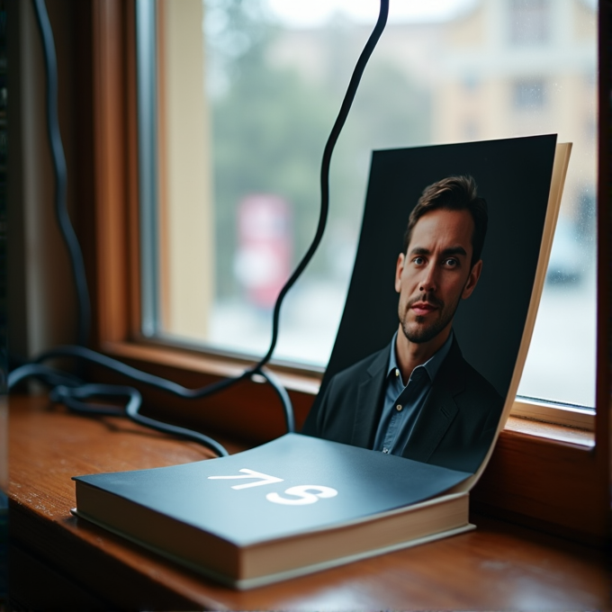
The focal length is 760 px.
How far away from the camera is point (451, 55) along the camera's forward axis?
151 centimetres

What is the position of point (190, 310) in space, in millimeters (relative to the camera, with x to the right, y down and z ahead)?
(-182, 8, 1190)

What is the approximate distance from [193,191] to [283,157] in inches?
37.1

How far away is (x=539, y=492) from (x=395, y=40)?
3.53 feet

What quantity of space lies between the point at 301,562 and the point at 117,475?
0.15 metres

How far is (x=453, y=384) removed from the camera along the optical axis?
1.66 feet

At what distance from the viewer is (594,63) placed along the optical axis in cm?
57

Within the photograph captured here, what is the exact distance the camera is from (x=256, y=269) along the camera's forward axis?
288 centimetres

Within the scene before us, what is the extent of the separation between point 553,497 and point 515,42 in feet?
1.89

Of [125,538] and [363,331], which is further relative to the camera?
[363,331]

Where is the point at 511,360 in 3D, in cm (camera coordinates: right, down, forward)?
(13, 3, 48)

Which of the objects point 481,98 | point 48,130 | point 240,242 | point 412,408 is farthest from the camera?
point 240,242

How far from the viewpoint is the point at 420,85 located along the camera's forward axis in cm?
196

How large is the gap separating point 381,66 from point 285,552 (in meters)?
1.28

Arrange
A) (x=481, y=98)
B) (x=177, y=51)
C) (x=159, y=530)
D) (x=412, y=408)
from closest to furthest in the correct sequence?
(x=159, y=530) < (x=412, y=408) < (x=177, y=51) < (x=481, y=98)

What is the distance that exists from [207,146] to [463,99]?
0.62 metres

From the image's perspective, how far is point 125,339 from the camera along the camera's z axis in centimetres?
100

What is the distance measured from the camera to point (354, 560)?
15.9 inches

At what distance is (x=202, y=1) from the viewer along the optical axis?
105 centimetres

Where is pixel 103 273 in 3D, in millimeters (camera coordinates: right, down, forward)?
(-264, -43, 985)

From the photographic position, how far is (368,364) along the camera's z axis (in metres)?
0.57

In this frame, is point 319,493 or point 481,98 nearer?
point 319,493

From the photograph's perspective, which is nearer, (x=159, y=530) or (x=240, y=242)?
(x=159, y=530)
